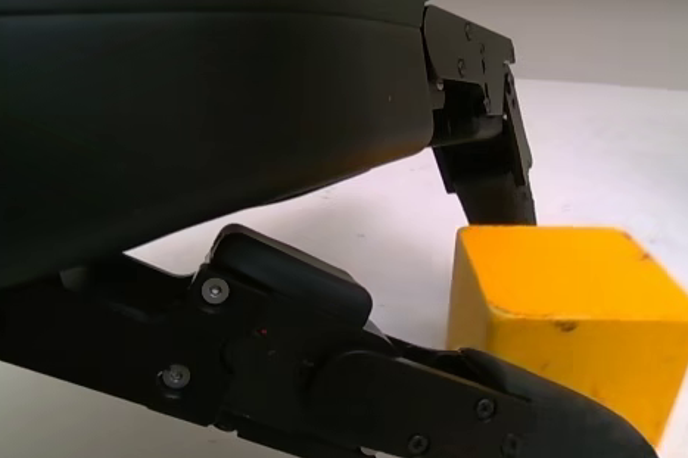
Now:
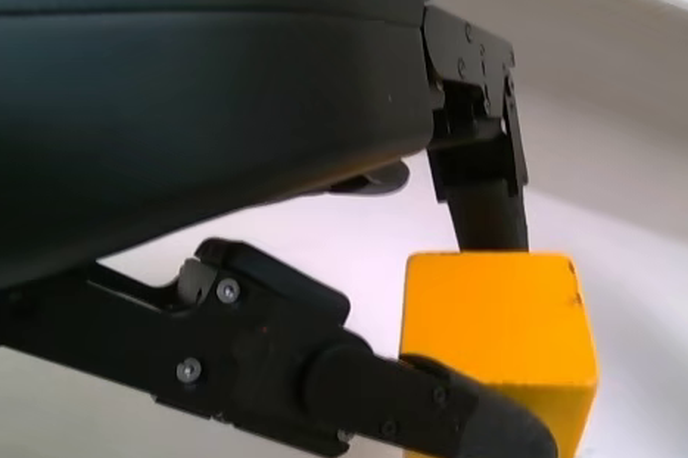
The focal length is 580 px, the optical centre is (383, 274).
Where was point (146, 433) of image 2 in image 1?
hidden
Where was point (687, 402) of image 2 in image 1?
out of view
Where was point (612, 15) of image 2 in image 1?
out of view
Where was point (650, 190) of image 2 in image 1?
out of view
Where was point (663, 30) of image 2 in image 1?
out of view
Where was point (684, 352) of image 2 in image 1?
out of view
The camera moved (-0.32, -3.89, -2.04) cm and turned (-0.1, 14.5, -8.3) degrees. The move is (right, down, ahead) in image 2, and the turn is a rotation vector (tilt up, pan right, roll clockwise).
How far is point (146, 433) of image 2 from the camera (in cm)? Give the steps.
In image 1: hidden, so can't triangulate
Estimated depth ≈ 19.6 cm
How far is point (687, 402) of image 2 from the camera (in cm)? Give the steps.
In image 1: out of view, so can't triangulate
Estimated depth ≈ 31.8 cm
